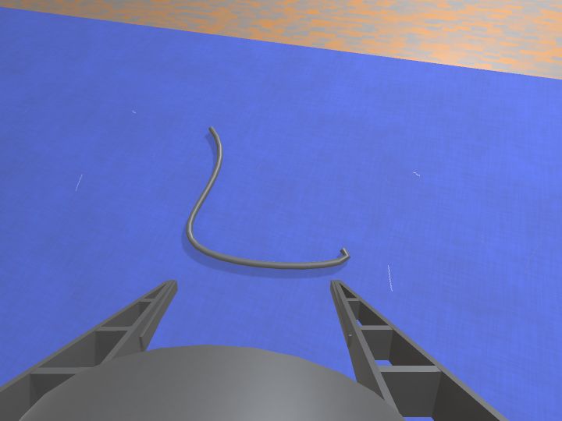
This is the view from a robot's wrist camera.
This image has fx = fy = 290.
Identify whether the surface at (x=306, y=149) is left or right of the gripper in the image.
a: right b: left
a
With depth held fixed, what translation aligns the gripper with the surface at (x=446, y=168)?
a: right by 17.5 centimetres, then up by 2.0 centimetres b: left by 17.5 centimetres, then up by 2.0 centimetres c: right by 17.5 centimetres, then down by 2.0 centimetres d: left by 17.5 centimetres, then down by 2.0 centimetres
a
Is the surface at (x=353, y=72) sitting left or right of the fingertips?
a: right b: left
a
